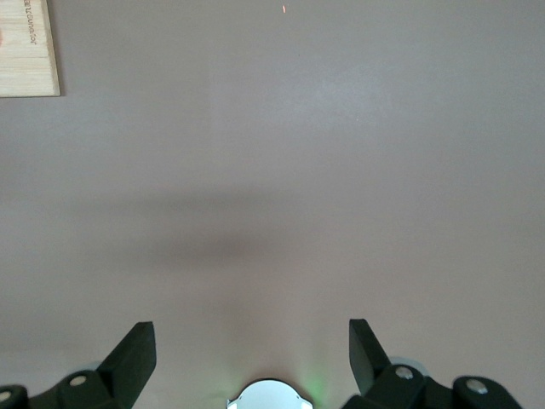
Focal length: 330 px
**At what distance from the camera does pixel (28, 79) appear?**
23.5 inches

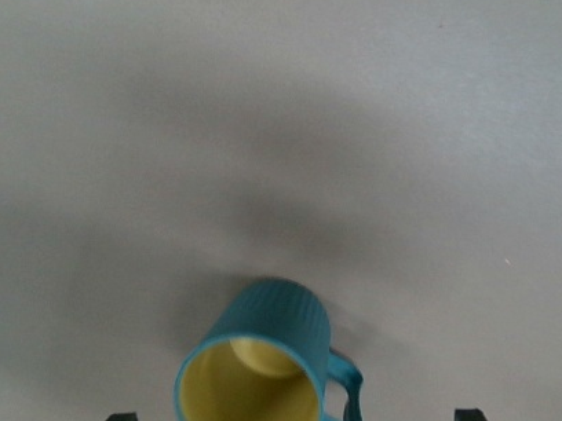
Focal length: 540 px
**At what distance from the camera does pixel (165, 119) appear?**
14.1 inches

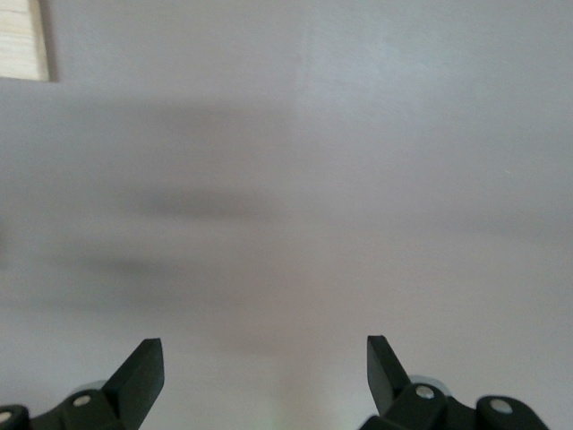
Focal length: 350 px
**At what distance from the camera does pixel (360, 75) appear?**
15.2 inches

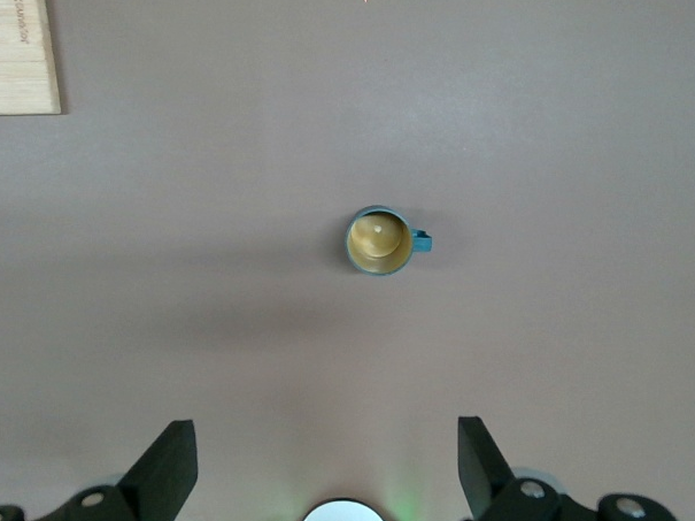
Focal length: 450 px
**At what distance from the camera does pixel (365, 329) appear?**
25.9 inches

